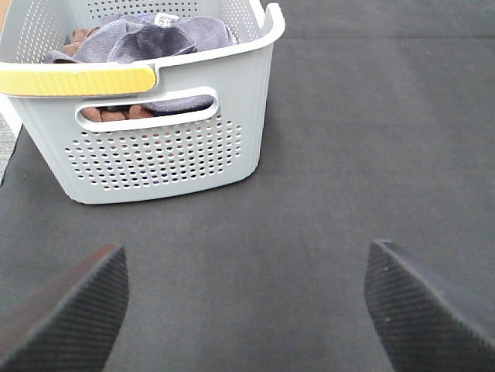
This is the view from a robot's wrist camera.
Question: Which direction and how far sideways to align the fingertips with the yellow grip, in centimetres?
Answer: left by 12.7

Question: What vertical offset, in the gripper frame, lies between the towel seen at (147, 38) and the gripper's approach axis, in centimetres?
Answer: up by 5.5

Question: Distance, please: fingertips to the grey perforated basket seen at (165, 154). In centimetres, please. Number only.
Answer: 27.7

Question: Does reaching the towel mean moving the hand left or right?
Answer: left

